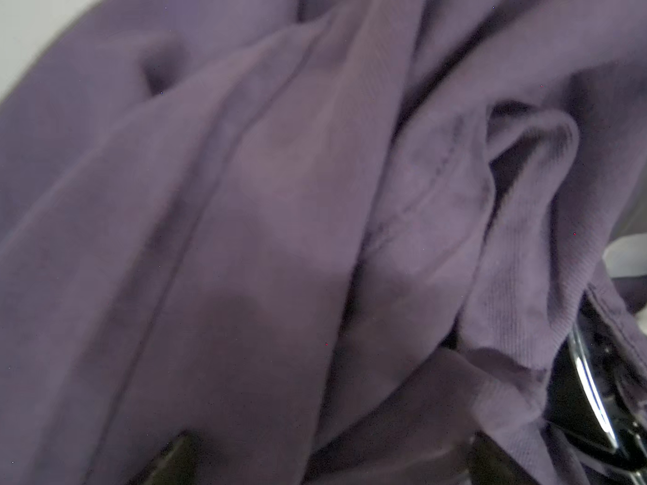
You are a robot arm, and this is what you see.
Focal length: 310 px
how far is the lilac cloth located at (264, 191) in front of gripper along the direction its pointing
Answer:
approx. 3 cm
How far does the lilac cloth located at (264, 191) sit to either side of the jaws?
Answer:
2 cm to the left
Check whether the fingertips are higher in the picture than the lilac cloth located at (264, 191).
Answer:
no
